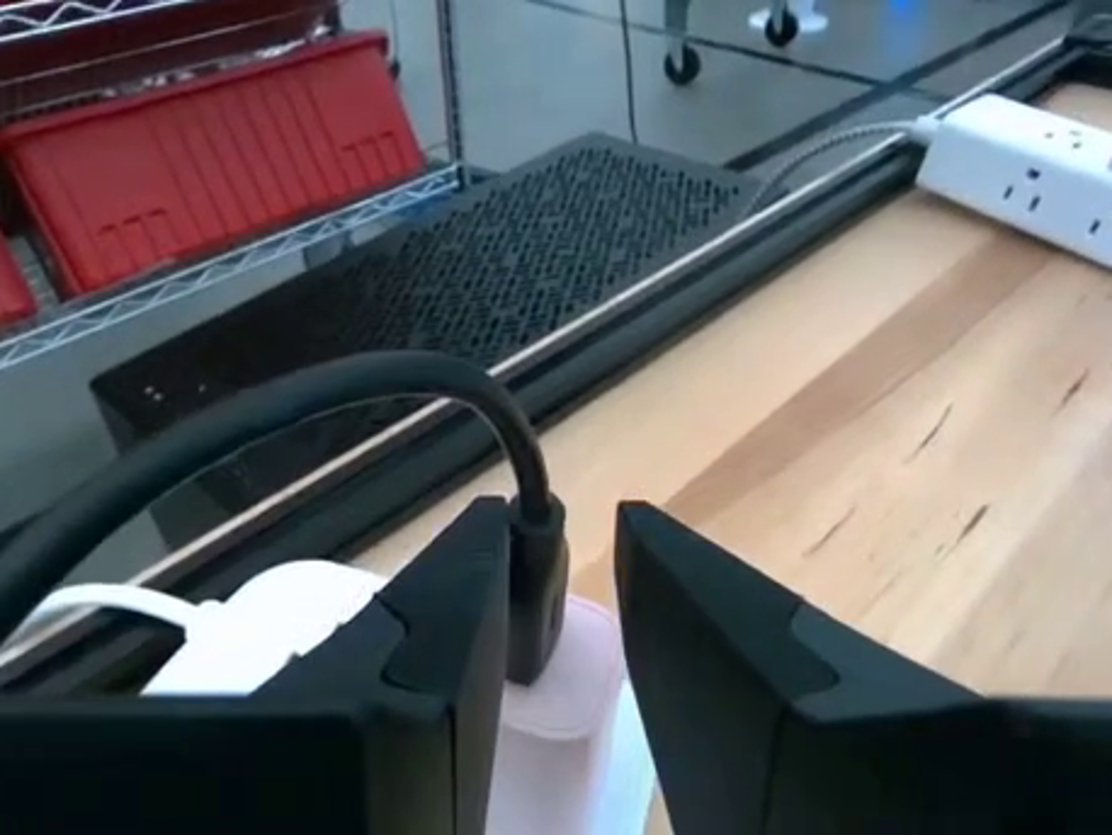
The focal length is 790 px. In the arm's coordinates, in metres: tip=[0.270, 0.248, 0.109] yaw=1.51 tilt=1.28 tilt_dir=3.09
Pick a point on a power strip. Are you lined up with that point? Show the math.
Power strip: at (1016, 163)
Spot straight below the gripper: (568, 575)
Offset right in the picture: about 0.232 m
Offset up in the picture: about 0.290 m
Picture right, in the arm's axes = (cos(yaw), sin(yaw)) = (cos(1.51), sin(1.51)) = (0.061, 0.998)
Picture up, in the arm's axes = (-sin(yaw), cos(yaw)) = (-0.998, 0.061)
Move = offset right * picture right + offset up * picture up = 0.232 * (0.061, 0.998) + 0.290 * (-0.998, 0.061) = (-0.275, 0.249) m
Target = tip + move = (0.270, 0.248) + (-0.275, 0.249) = (-0.005, 0.497) m
Distance to move = sqrt((-0.275)^2 + 0.249^2) = 0.371 m
Lined up (within 0.02 m)? 0.371 >= 0.02, so no
